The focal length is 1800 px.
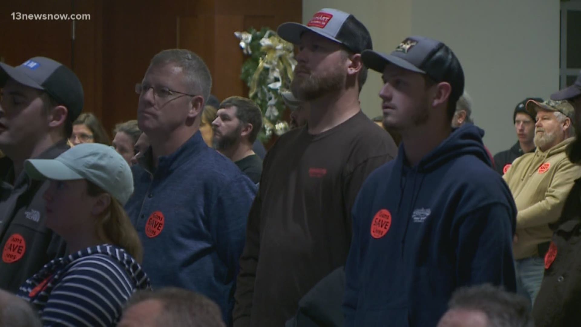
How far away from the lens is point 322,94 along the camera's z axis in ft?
20.9

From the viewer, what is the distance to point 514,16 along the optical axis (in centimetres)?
1672

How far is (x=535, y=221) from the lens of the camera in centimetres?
1152

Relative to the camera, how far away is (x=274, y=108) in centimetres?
1750

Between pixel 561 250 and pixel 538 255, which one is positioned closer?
pixel 561 250

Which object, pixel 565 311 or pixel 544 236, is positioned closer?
pixel 565 311

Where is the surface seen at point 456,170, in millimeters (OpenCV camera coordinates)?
(479, 20, 5180)

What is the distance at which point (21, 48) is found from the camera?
18.5 meters

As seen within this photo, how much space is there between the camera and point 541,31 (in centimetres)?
1684

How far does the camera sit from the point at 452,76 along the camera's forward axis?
221 inches

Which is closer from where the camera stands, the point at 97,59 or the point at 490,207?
the point at 490,207

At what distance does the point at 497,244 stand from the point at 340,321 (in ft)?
3.46

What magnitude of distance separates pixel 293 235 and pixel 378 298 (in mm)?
885

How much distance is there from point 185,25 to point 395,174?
42.3 ft

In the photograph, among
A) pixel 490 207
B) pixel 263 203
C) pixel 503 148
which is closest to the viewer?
pixel 490 207

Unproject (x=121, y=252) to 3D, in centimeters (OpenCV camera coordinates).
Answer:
(-47, 25, 504)

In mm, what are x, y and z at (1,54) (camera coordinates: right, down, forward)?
(-2959, -1119, 18391)

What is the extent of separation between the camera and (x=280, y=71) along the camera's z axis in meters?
17.6

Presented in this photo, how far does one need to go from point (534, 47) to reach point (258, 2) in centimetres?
292

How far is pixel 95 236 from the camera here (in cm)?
532

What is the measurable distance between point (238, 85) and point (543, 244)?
259 inches

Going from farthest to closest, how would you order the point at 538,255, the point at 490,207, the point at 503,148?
the point at 503,148 → the point at 538,255 → the point at 490,207

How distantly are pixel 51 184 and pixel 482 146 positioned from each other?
1311 mm
